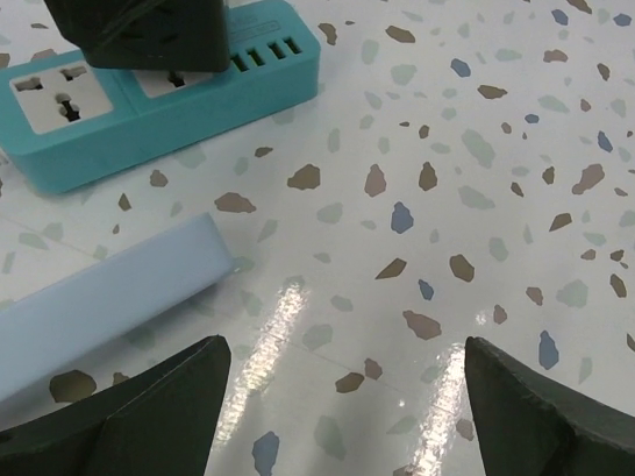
Project the fingertip-to-teal power strip at (75, 122) vector onto the approach axis: how long is it?
approx. 106 millimetres
Is the teal power strip at (75, 122) sitting left or right of the fingertips?
left
